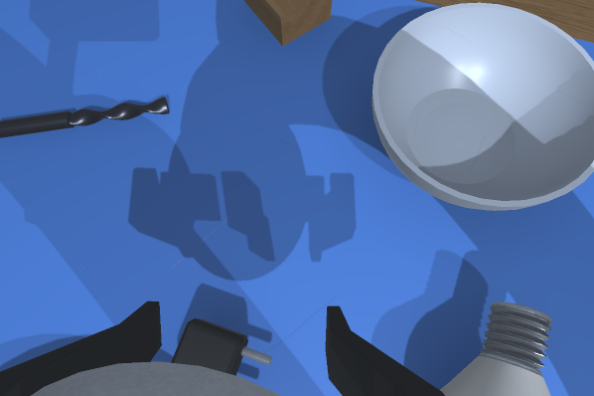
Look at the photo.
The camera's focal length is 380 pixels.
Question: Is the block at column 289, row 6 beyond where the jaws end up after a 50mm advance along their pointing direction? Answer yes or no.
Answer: yes

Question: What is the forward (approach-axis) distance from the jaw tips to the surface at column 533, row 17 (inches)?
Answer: approx. 3.5in

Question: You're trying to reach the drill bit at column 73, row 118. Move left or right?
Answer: left

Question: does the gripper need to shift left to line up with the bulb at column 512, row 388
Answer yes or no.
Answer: no

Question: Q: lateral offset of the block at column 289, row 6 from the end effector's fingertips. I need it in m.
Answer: right 0.015m

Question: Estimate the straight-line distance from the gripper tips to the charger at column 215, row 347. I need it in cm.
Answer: approx. 3.7cm

